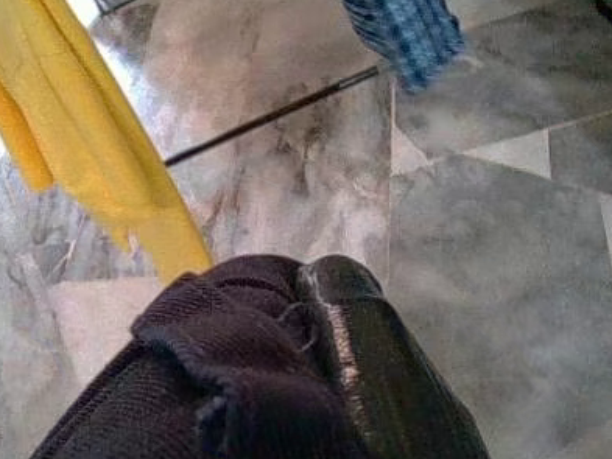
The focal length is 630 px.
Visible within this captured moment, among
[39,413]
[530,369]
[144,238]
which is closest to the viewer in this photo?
[144,238]

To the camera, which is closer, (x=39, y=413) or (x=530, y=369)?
(x=530, y=369)

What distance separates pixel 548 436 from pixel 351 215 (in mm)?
442

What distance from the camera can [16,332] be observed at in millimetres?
1082

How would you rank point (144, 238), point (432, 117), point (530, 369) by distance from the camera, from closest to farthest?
point (144, 238) → point (530, 369) → point (432, 117)

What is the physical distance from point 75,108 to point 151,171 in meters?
0.107

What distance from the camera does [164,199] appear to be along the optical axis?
26.43 inches

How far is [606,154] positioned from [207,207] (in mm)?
646

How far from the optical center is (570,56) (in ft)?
3.681

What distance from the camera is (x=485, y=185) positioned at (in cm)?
101.4

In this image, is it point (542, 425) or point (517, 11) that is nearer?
point (542, 425)

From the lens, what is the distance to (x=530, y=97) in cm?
109.4

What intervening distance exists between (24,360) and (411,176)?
728 mm

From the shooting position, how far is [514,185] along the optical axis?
1.000m

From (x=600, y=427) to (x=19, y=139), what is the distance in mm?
755

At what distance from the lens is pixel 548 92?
1089 mm

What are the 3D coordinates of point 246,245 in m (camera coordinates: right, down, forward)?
(-0.101, 0.027, 1.064)

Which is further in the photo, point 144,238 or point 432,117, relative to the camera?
point 432,117

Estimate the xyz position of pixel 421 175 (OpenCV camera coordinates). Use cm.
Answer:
(18.5, -8.7, 105.6)

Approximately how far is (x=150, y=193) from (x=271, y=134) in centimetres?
57.3

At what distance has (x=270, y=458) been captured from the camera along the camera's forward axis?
0.076 meters

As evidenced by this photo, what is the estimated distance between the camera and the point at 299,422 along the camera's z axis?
0.259 ft

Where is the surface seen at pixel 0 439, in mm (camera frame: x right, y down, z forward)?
(-492, 339, 959)
